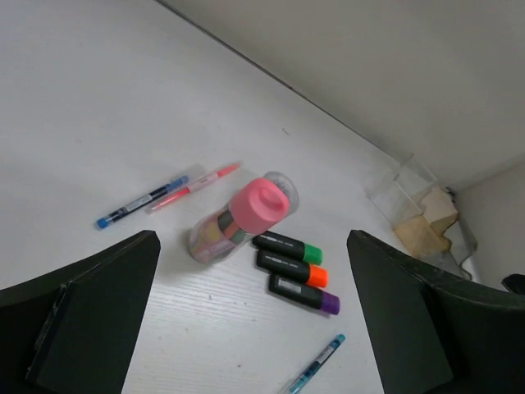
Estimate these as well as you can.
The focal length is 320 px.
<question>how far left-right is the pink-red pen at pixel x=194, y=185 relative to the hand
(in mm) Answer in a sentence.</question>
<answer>I need to move sideways to line up with the pink-red pen at pixel x=194, y=185, and the move is 76 millimetres to the left.</answer>
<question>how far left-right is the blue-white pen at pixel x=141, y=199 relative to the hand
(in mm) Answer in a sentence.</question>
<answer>I need to move sideways to line up with the blue-white pen at pixel x=141, y=199, and the move is 119 millimetres to the left.</answer>
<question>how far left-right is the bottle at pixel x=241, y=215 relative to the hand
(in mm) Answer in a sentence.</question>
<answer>I need to move sideways to line up with the bottle at pixel x=241, y=215, and the move is 13 millimetres to the left.</answer>
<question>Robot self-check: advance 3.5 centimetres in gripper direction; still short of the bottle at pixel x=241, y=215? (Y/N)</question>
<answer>Y</answer>
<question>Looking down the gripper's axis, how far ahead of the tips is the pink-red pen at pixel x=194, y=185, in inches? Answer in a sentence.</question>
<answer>The forward distance from the fingertips along the tool axis to the pink-red pen at pixel x=194, y=185 is 6.6 inches.</answer>
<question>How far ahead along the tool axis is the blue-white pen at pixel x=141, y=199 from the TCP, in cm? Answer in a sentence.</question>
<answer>The gripper's remaining advance to be level with the blue-white pen at pixel x=141, y=199 is 12.5 centimetres.</answer>
